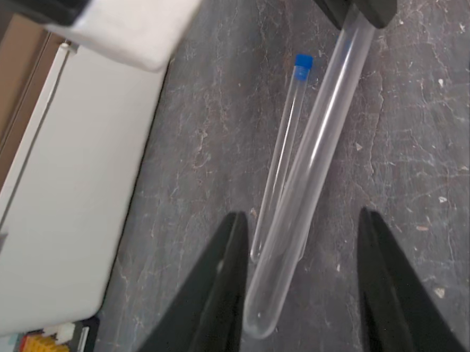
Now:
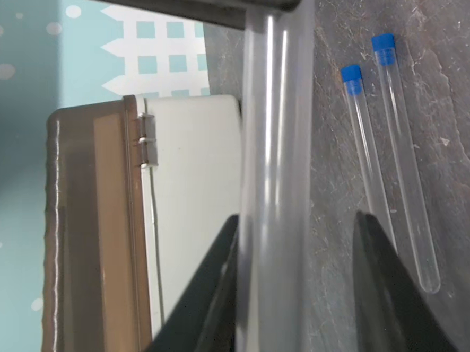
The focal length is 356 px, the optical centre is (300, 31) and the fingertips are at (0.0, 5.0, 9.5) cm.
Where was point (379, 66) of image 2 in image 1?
[330, 67]
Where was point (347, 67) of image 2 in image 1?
[301, 56]
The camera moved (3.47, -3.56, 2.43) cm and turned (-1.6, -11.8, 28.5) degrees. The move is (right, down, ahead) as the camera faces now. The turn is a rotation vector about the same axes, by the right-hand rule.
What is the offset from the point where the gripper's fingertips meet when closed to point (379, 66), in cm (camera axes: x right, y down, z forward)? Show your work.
Match in image 1: (330, 67)
Lens distortion: small
Corrected for the turn = (330, 67) rotated by (1.6, 11.8, -28.5) degrees = (415, 21)
Disparity in y = 21 − 66 = -45 px
Pixels from centre = 21 − 31 = -10 px
Depth = (focal length × move down − pixels from centre × move ahead) ÷ disparity = (356 × (-3.56) − (-10) × 2.43) ÷ (-45) = (-1267.36 − (-24.3)) ÷ (-45) = -1243.06 ÷ (-45) = 27.6 cm
Right of the camera ≈ 6.2 cm
Down from the camera ≈ 2.5 cm
Offset = (right, down, depth) − fingertips = (6.2, 2.5, 27.6) − (0.0, 5.0, 9.5) = (6.2, -2.5, 18.1) cm
Would closing now pinch that exact spot? no
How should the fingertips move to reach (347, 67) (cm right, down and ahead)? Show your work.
Match in image 1: (301, 56)
Lens distortion: small
Corrected for the turn = (301, 56) rotated by (1.6, 11.8, -28.5) degrees = (382, 25)
Disparity in y = 25 − 67 = -42 px
Pixels from centre = 25 − 31 = -6 px
Depth = (focal length × move down − pixels from centre × move ahead) ÷ disparity = (356 × (-3.56) − (-6) × 2.43) ÷ (-42) = (-1267.36 − (-14.58)) ÷ (-42) = -1252.78 ÷ (-42) = 29.8 cm
Right of the camera ≈ 4.0 cm
Down from the camera ≈ 2.8 cm
Offset = (right, down, depth) − fingertips = (4.0, 2.8, 29.8) − (0.0, 5.0, 9.5) = (4.0, -2.2, 20.3) cm
Would closing now pinch that exact spot? no
